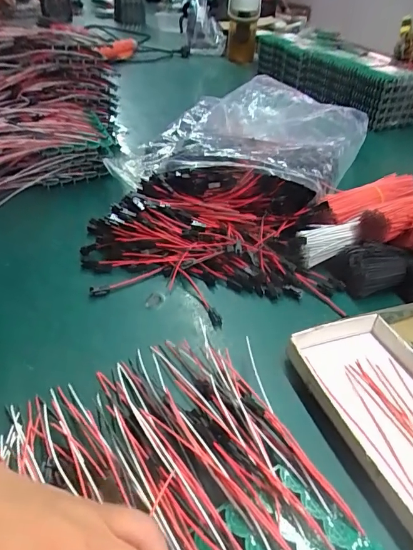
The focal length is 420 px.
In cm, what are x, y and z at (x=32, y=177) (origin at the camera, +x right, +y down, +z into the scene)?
(-24.1, -13.6, 57.8)

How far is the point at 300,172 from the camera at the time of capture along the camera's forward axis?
0.46 metres

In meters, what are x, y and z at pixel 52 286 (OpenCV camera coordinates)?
(-0.155, 0.012, 0.418)

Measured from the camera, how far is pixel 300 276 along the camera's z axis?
424 millimetres

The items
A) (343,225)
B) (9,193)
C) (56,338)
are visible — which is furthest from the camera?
(9,193)

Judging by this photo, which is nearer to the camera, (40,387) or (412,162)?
(40,387)

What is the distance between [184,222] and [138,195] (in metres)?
0.07

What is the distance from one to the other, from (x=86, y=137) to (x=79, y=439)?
43.1 cm

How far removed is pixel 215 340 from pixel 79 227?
0.24m

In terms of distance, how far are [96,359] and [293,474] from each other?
0.576ft

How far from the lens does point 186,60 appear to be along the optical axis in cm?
145.9

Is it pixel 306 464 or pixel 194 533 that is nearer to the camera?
pixel 194 533

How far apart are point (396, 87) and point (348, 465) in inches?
27.98

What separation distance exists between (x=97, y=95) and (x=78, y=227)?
0.29 m

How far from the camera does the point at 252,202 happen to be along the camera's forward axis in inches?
19.65

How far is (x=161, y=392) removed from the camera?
1.010 ft

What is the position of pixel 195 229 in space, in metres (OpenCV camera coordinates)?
(-0.012, -0.051, 0.466)

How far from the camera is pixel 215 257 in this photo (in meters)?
0.44

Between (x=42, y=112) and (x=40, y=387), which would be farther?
(x=42, y=112)

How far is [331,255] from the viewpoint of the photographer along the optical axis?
1.446 feet

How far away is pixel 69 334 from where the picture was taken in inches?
14.37

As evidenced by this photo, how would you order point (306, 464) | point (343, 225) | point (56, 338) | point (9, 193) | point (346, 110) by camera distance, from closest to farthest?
point (306, 464) → point (56, 338) → point (343, 225) → point (9, 193) → point (346, 110)

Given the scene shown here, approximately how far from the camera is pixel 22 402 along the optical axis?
30.7cm
